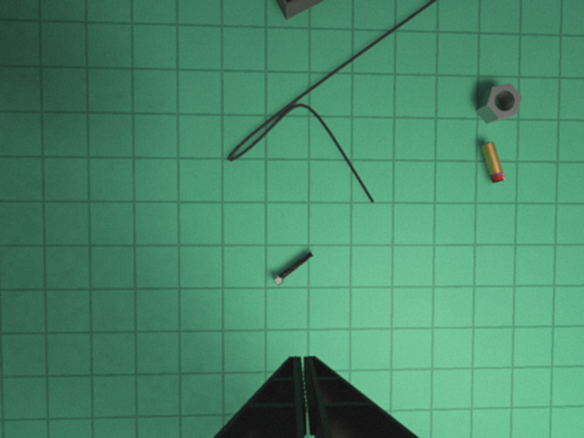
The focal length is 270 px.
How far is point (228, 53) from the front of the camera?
0.330 metres

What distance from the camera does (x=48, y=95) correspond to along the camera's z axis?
32.3 cm

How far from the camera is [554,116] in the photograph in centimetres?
34.6

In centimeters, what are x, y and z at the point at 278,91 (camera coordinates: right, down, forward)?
(-1.6, -15.8, 33.3)

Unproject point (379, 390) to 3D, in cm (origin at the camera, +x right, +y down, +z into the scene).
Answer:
(11.3, 22.2, 34.7)

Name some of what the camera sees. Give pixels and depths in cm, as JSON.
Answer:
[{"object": "bolt", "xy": [289, 270], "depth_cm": 33.0}, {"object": "battery", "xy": [493, 162], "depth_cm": 33.2}, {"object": "nut", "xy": [505, 99], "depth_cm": 33.5}]

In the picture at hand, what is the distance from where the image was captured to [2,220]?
0.325 meters

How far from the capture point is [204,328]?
33.7 centimetres

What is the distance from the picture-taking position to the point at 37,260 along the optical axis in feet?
1.074

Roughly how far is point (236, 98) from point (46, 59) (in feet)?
0.759

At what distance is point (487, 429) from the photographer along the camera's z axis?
35.4 cm

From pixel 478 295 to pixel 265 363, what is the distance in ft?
0.951

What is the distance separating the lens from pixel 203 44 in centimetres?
32.8

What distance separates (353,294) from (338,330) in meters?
0.051

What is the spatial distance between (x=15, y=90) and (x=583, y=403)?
825mm

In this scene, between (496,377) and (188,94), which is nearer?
(188,94)

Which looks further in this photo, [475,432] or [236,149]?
[475,432]
